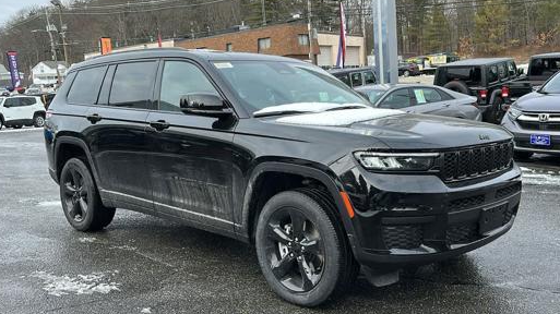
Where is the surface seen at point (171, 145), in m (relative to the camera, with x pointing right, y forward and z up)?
(-0.90, 4.51, 0.09)

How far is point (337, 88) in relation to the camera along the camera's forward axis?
498 cm

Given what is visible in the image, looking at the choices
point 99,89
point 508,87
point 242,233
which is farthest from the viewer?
point 508,87

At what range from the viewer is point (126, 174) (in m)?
5.12

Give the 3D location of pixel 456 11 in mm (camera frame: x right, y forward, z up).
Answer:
(23615, 71151, 19456)

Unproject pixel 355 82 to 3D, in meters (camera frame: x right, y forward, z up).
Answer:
(2.58, 18.36, 2.56)

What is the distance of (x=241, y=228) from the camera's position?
4082mm

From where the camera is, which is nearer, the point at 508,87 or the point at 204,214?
the point at 204,214

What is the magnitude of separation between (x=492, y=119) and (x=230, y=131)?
11.5 metres

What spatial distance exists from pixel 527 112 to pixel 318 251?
6525 mm

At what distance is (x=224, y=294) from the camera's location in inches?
160

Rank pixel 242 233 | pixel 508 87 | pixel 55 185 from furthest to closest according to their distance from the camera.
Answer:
pixel 508 87
pixel 55 185
pixel 242 233

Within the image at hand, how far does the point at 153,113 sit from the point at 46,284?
65.6 inches

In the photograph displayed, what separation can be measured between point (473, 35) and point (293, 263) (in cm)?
7224

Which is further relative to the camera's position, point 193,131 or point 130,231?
point 130,231

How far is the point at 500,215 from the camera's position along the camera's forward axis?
3690 mm

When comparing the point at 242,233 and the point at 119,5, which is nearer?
the point at 242,233

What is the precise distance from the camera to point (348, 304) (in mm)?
3750

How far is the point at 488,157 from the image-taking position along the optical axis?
3670mm

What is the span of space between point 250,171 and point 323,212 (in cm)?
68

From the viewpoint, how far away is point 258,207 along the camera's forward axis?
13.2 feet

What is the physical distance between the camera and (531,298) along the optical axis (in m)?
3.71

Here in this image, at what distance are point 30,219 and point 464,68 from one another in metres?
12.4
